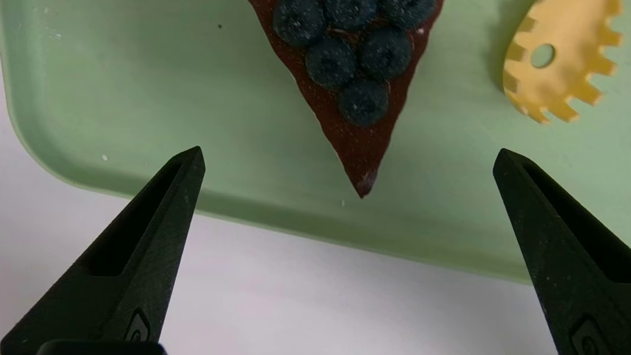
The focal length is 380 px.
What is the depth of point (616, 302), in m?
0.07
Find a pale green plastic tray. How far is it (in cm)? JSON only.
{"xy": [112, 111], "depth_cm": 18.1}
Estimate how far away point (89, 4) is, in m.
0.16
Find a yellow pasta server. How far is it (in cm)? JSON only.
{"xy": [564, 64], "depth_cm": 15.3}
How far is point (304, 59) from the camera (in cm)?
12.2
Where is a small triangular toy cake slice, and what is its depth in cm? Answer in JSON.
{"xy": [350, 64], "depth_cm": 11.6}
